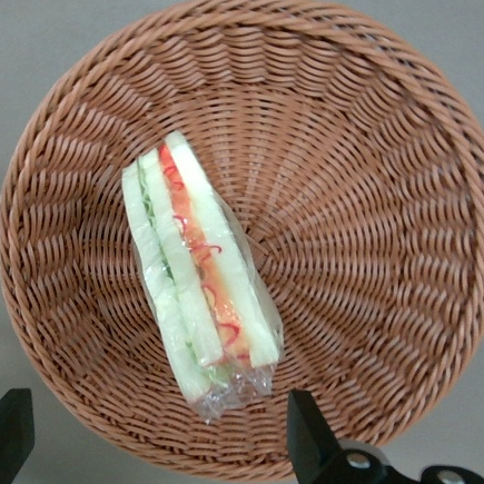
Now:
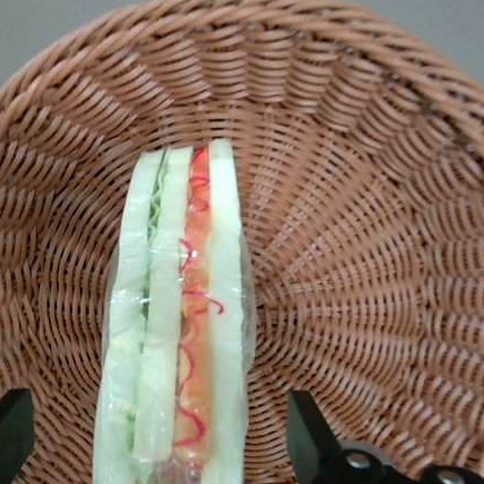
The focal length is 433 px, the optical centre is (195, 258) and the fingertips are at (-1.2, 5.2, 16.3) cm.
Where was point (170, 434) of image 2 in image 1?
[217, 341]
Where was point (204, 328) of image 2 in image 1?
[212, 266]
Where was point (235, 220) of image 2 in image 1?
[206, 185]
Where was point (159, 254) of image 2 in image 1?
[163, 232]
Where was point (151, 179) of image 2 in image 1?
[136, 185]
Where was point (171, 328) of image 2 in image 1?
[190, 276]
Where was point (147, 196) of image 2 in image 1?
[138, 198]
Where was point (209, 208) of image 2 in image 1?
[184, 185]
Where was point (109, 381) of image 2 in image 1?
[165, 327]
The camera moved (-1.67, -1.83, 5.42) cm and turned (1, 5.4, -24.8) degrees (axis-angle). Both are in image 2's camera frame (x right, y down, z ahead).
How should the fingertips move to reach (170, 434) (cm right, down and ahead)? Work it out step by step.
Match in image 1: (217, 341)
Lens distortion: small
With the camera's turn undone = (217, 341) rotated by (-1, -5.4, 24.8) degrees = (139, 342)
Parallax in y = 342 - 434 = -92 px
Pixels from centre = 342 - 258 = 84 px
Depth = (focal length · move down - pixels from centre · move ahead) / parallax = (433 · (-1.83) - 84 · 5.42) / (-92) = (-792.39 - 455.28) / (-92) = -1247.67 / (-92) = 13.6 cm
Right of the camera = (x - centre x) · depth / focal length = (170 - 195) · 13.6 / 433 = -0.8 cm
Down from the camera = (y - centre y) · depth / focal length = (434 - 258) · 13.6 / 433 = 5.5 cm
Offset = (right, down, depth) - fingertips = (-0.8, 5.5, 13.6) - (-1.2, 5.2, 16.3) = (0.4, 0.3, -2.7) cm
Would closing now pinch that exact spot? maybe
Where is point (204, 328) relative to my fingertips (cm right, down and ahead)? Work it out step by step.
Match in image 1: (212, 266)
Lens distortion: small
With the camera's turn undone = (212, 266) rotated by (-1, -5.4, 24.8) degrees = (166, 271)
Parallax in y = 271 - 328 = -57 px
Pixels from centre = 271 - 258 = 13 px
Depth = (focal length · move down - pixels from centre · move ahead) / parallax = (433 · (-1.83) - 13 · 5.42) / (-57) = (-792.39 - 70.46) / (-57) = -862.85 / (-57) = 15.1 cm
Right of the camera = (x - centre x) · depth / focal length = (204 - 195) · 15.1 / 433 = 0.3 cm
Down from the camera = (y - centre y) · depth / focal length = (328 - 258) · 15.1 / 433 = 2.4 cm
Offset = (right, down, depth) - fingertips = (0.3, 2.4, 15.1) - (-1.2, 5.2, 16.3) = (1.5, -2.8, -1.2) cm
Would closing now pinch that exact spot? no
